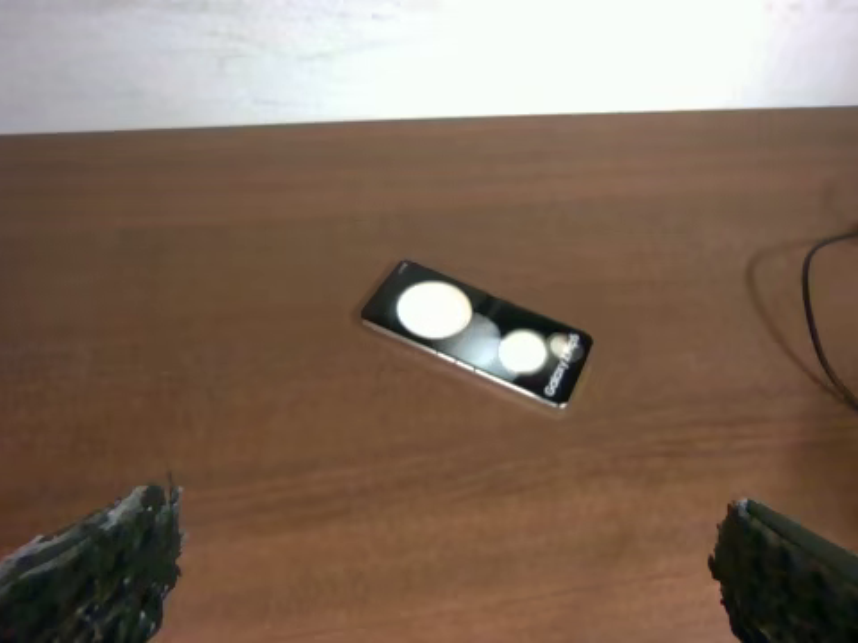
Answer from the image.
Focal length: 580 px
**Question:** From fingertips to the phone near x=499, y=340, what's the distance? (in millimeters)
**Answer:** 338 mm.

